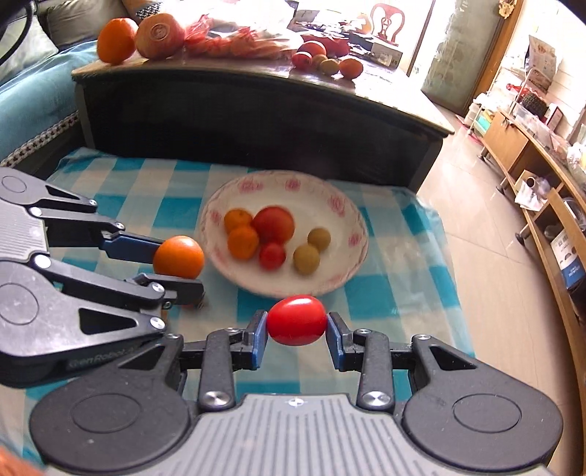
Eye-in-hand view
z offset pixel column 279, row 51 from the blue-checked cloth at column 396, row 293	1.9 inches
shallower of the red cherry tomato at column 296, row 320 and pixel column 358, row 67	The red cherry tomato at column 296, row 320
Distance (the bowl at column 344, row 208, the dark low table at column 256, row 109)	6.7 inches
